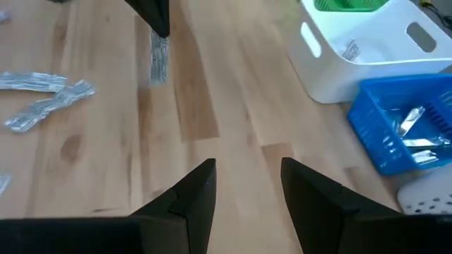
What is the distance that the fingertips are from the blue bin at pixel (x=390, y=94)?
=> 28.4 centimeters
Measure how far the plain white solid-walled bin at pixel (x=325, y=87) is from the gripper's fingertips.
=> 22.3 centimeters
